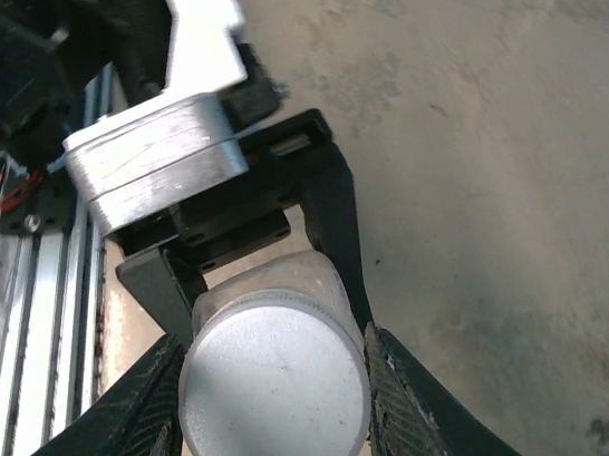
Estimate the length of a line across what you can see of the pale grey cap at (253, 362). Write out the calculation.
Real span ≈ 3.1 cm
Edge pixels: (184, 362), (364, 362)
Span in the image = 364 - 184 = 180 px
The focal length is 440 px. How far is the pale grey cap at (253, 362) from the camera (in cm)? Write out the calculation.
Depth = focal length · real span / span in the image = 440 · 3.1 / 180 = 7.6 cm
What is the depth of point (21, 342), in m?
0.380
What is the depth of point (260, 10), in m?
0.590
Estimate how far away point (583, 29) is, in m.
0.553
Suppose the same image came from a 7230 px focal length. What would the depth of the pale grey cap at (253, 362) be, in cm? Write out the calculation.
Depth = focal length · real span / span in the image = 7230 · 3.1 / 180 = 124.5 cm
